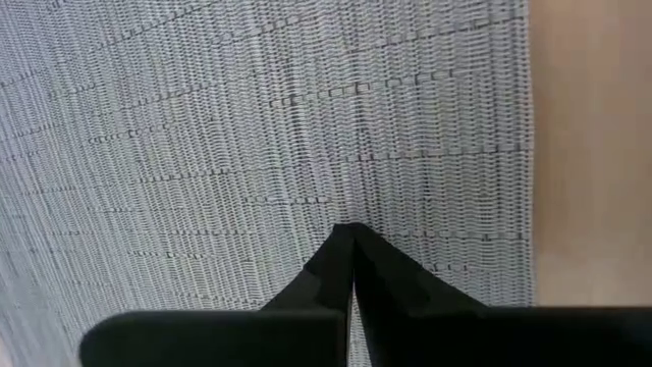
Which has the lower depth value, the surface at (134,248) or the surface at (568,66)?
the surface at (568,66)
Work out whether the surface at (130,133) or the surface at (425,24) is the more distant one.
the surface at (130,133)
Compute the depth of the surface at (53,124) in camera coordinates.
5.5 inches
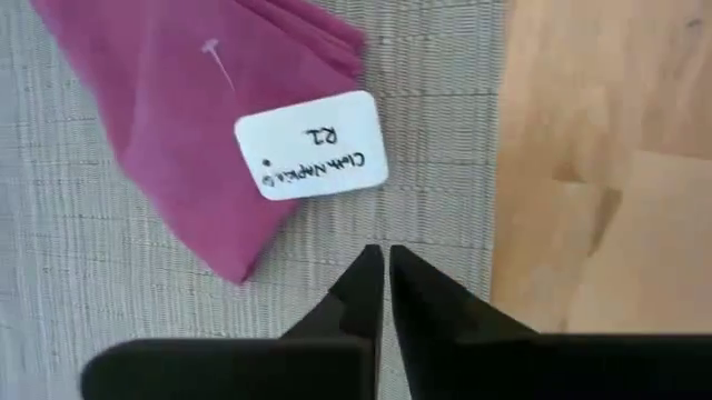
Which has the lower depth value, the surface at (297,49) or the surface at (494,108)?
the surface at (494,108)
Compute the depth of the surface at (663,198) in camera coordinates.
4.4 inches
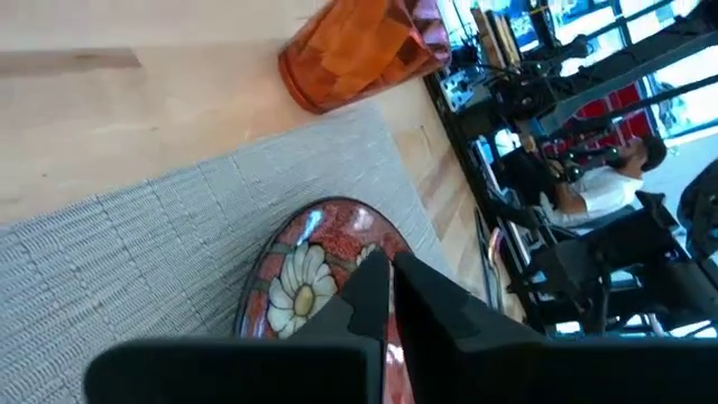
Which has the lower depth value, the surface at (550,127) or the surface at (12,127)?
the surface at (12,127)
Compute the depth of the surface at (557,119) in camera coordinates.
20.7 inches
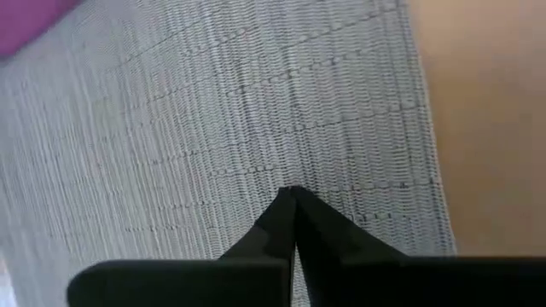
Which has the lower depth value, the surface at (251,22) or the surface at (479,210)?
the surface at (479,210)
Compute the depth of the surface at (328,219) in camera coordinates.
3.0 inches
